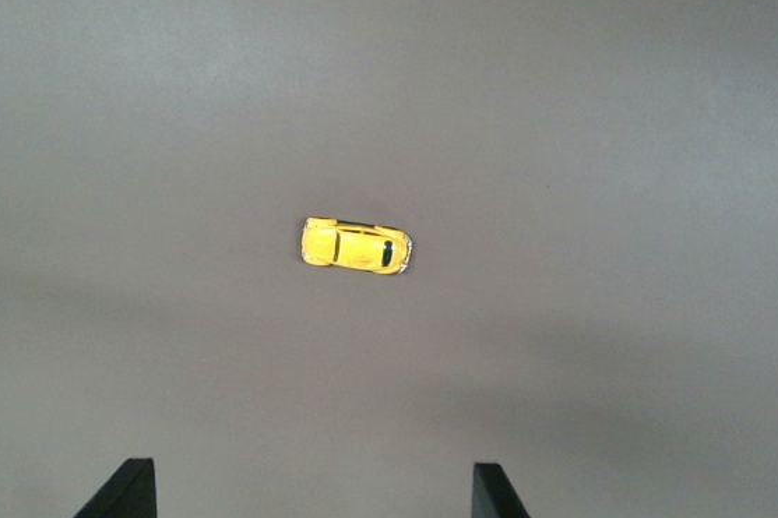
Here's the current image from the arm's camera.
Relative to the gripper's current aim, how far over and up or down is the yellow car @ (370, 247)?

3.0 cm right; 4.6 cm up

Distance from the jaw tips to the yellow car @ (370, 247) along the approach axis?

36.7 cm

